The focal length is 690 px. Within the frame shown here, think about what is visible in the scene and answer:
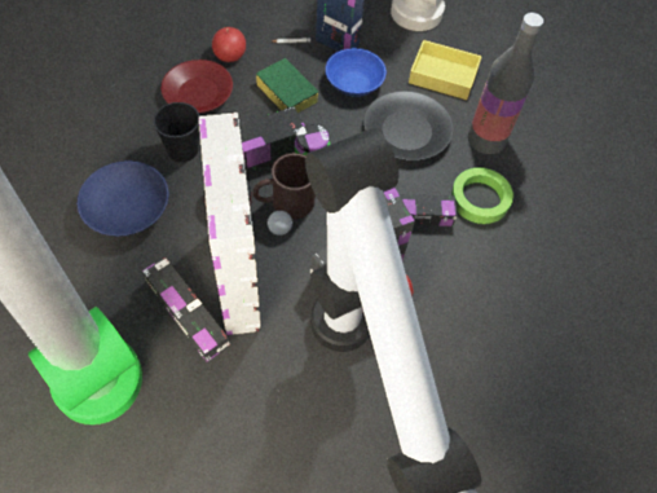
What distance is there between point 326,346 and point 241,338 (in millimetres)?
140

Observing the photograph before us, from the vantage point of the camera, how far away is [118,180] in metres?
1.261

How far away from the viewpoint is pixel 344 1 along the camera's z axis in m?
1.350

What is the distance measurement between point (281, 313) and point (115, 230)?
331 millimetres

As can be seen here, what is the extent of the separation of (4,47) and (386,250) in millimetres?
1064

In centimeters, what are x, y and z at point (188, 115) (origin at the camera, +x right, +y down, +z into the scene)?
(-26.3, -24.4, 127.9)

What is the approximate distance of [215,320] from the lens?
114.4 centimetres

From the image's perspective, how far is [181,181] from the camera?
4.199 ft

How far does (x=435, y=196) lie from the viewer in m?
1.250

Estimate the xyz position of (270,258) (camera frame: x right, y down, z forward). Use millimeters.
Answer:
(-101, 20, 1209)

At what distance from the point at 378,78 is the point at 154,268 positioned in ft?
1.996

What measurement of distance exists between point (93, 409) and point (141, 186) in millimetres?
426

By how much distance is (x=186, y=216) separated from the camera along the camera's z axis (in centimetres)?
124.2

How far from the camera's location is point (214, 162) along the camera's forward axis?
0.932 metres

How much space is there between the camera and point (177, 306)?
111.2cm

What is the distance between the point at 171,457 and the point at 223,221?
1.271 feet

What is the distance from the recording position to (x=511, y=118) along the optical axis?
1.263m

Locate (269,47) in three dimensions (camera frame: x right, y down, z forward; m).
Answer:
(-0.126, -0.427, 1.467)
